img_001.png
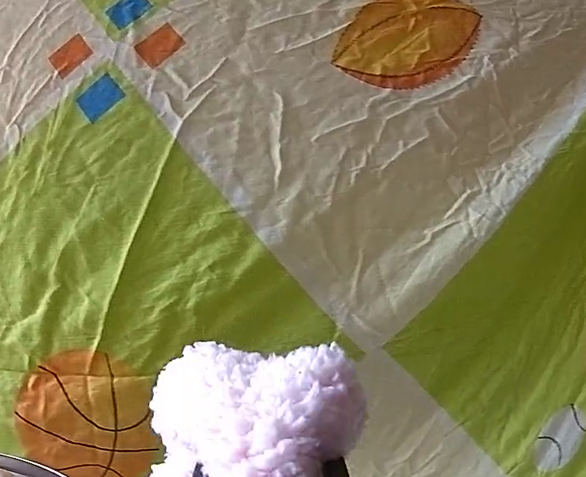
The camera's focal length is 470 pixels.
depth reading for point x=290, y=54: 16 in
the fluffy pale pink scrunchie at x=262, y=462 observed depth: 4 in
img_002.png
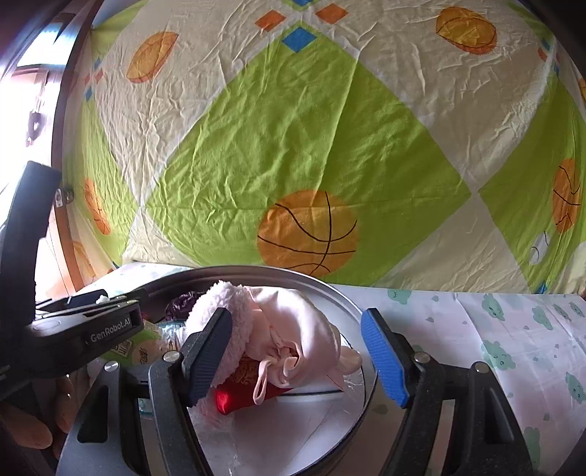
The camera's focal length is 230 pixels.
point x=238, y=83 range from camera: 10 in
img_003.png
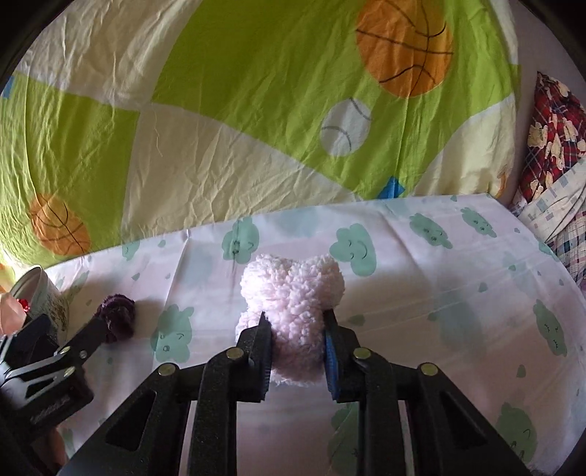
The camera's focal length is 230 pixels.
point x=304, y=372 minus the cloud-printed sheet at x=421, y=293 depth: -3 in
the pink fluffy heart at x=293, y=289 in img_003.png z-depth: 4 in
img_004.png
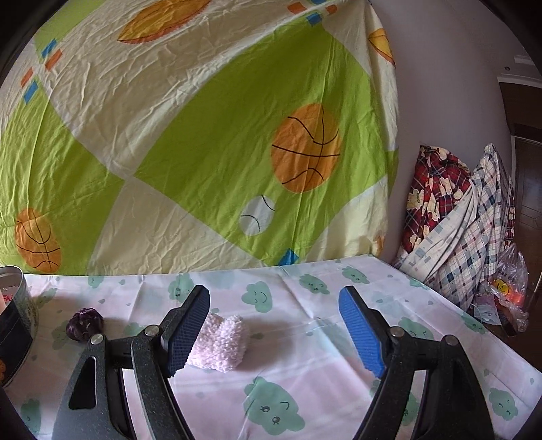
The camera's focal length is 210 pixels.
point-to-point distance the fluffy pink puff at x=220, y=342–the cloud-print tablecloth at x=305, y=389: 4 in
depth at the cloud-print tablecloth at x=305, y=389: 6 in
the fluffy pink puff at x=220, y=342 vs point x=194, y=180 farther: point x=194, y=180
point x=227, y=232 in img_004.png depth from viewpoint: 14 in
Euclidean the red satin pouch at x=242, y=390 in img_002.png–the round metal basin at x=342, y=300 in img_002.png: 5 in
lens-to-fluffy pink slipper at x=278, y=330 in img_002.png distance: 6 in
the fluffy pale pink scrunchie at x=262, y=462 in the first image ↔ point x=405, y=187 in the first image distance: 13 in
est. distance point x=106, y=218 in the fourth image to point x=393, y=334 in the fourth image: 15 in
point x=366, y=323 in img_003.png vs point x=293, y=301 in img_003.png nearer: point x=293, y=301 in img_003.png
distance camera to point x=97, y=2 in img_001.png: 16 in
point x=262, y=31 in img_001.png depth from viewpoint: 16 in
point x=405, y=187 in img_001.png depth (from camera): 15 in
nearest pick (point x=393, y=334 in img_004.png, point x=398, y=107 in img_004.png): point x=393, y=334 in img_004.png
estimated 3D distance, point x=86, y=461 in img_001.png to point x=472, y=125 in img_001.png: 19 in
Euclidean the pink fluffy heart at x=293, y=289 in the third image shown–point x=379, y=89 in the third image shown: 9 in
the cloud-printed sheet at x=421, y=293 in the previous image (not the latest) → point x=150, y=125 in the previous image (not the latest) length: 12 in
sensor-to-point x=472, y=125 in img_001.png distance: 16 in
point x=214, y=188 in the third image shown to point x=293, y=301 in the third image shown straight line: 8 in
